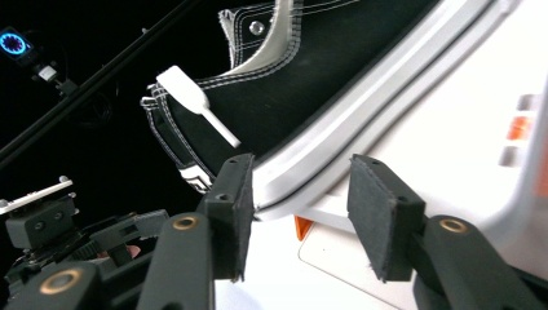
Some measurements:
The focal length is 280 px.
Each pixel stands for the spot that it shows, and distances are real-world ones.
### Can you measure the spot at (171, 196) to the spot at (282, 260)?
~85.9 cm

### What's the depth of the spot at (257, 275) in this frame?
~37.4 cm

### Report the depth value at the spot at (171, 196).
~111.5 cm

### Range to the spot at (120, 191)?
~101.7 cm

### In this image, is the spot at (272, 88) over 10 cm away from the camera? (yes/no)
yes

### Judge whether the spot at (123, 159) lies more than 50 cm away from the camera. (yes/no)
yes

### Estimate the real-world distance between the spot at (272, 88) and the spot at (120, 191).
~102.5 cm

